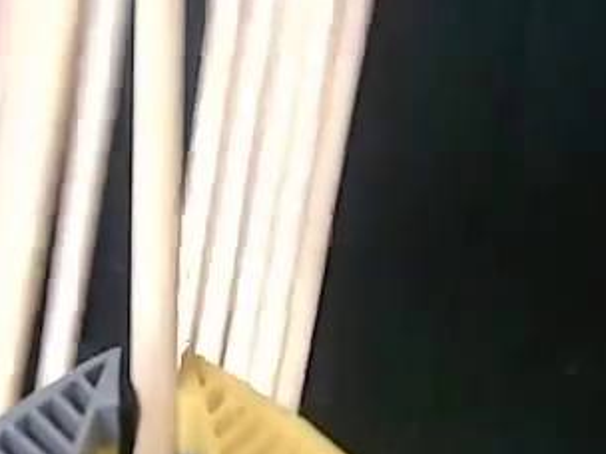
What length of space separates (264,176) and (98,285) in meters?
0.042

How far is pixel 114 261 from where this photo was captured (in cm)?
18.6

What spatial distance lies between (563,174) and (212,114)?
0.231 feet

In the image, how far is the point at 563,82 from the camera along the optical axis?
0.611 feet

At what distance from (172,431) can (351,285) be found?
71mm

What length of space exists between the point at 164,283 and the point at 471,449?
0.306ft

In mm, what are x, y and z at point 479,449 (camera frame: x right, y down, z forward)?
(36, 45, 191)

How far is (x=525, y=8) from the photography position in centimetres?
18.5

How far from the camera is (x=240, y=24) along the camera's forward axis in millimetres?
184

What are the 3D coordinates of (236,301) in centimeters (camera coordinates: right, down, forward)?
(-1.4, 1.5, 18.6)

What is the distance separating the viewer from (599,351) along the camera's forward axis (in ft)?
0.625

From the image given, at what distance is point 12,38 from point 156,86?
76 millimetres

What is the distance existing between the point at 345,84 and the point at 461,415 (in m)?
0.071

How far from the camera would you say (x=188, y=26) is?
0.184 m

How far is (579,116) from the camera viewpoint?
187 mm

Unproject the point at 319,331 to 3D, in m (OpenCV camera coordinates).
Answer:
(0.003, 0.022, 0.188)

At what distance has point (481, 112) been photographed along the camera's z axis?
186 millimetres

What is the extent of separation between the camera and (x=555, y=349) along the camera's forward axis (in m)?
0.190
